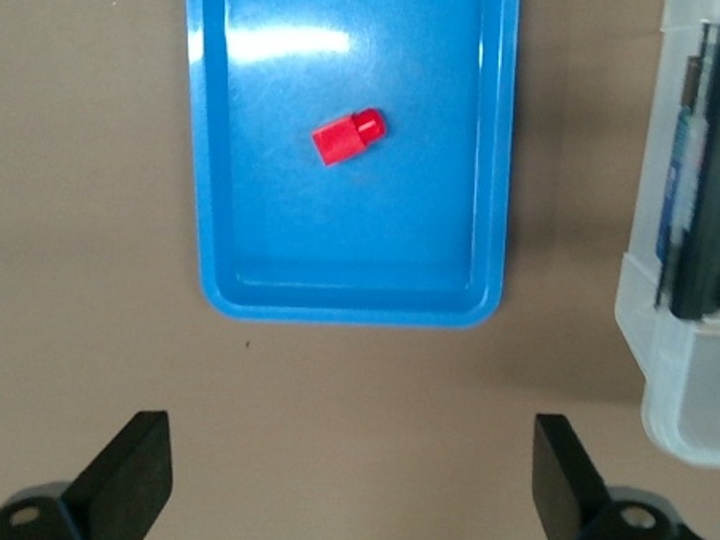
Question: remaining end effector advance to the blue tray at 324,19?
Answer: 372 mm

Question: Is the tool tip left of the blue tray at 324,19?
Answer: no

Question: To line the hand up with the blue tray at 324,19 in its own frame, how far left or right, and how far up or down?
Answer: left by 46 mm / up by 196 mm

